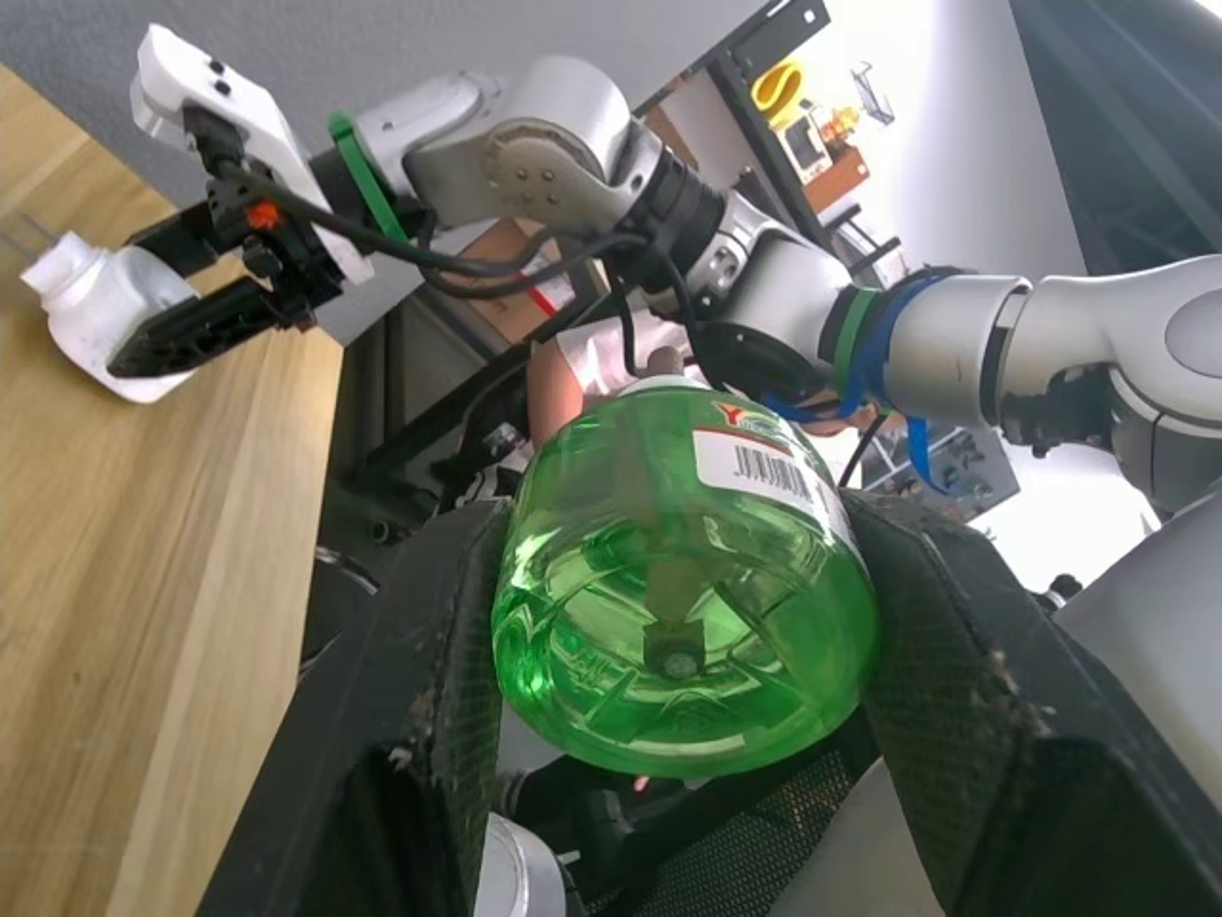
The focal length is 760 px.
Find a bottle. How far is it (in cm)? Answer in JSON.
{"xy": [684, 621], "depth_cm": 8.1}
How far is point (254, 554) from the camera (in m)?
0.378
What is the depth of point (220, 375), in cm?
43.0
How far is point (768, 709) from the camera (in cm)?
8.3
